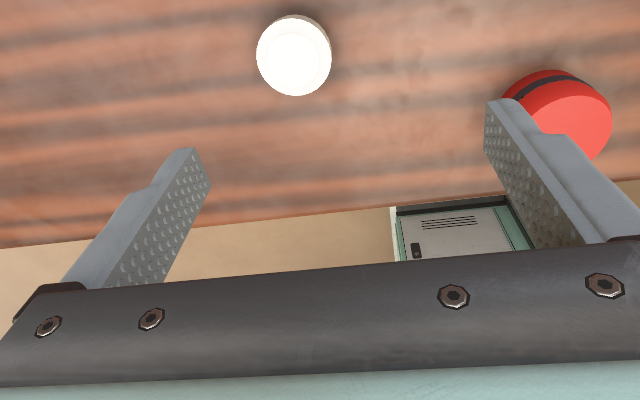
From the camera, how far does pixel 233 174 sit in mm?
386

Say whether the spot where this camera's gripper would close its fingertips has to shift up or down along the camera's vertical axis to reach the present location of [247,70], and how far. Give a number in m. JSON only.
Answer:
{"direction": "up", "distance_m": 0.088}

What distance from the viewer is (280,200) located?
1.316 ft

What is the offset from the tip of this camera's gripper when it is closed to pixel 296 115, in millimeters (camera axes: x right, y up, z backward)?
(-27, 55, -193)

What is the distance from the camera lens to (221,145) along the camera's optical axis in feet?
1.204

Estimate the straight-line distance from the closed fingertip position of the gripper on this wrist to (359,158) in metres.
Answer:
0.218

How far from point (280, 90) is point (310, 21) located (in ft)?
0.185

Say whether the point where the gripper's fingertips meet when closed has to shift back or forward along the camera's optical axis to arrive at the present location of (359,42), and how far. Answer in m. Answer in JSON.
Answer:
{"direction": "forward", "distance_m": 0.153}

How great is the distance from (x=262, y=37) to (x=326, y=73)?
2.15 inches

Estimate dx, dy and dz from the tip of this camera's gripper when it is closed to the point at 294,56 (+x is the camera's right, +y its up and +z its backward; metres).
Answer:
(-0.025, 0.087, -0.137)

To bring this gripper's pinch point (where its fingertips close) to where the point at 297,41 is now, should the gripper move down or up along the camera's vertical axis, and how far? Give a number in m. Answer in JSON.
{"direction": "up", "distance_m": 0.096}

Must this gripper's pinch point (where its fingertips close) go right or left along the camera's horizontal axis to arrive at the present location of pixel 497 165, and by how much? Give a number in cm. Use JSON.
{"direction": "right", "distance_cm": 5.4}

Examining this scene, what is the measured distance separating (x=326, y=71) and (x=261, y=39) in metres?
0.054

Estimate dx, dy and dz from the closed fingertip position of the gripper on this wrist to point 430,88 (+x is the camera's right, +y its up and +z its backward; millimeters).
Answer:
(87, 73, -171)

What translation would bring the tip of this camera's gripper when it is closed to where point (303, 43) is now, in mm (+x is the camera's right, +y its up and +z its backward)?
(-18, 95, -132)

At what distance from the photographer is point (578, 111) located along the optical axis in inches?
10.89

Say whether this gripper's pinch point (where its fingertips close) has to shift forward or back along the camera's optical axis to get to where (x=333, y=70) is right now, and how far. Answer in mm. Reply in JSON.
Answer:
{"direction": "forward", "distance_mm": 168}

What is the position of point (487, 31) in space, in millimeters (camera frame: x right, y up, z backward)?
(128, 129, -294)

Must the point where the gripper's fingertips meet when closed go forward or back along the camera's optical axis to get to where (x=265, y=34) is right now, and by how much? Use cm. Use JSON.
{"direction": "forward", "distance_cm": 13.4}

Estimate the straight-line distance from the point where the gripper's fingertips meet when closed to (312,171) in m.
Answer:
0.227
